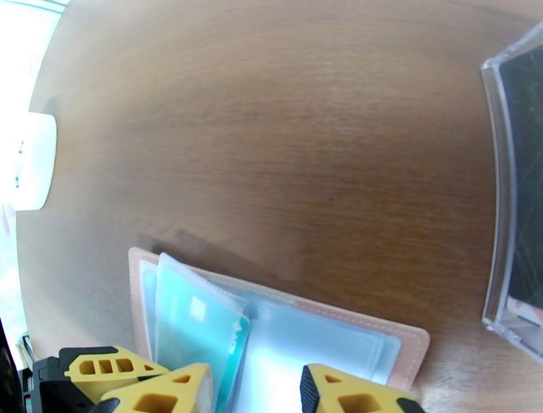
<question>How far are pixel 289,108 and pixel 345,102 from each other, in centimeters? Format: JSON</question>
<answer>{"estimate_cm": 2.4}</answer>
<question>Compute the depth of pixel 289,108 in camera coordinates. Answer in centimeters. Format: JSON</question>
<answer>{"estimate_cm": 11.6}</answer>
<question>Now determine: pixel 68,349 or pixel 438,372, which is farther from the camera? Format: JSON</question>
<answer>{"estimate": "pixel 68,349"}</answer>
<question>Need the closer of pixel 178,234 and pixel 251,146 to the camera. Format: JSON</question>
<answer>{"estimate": "pixel 251,146"}</answer>
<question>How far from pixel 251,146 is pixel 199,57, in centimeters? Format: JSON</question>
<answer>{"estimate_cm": 6.8}</answer>
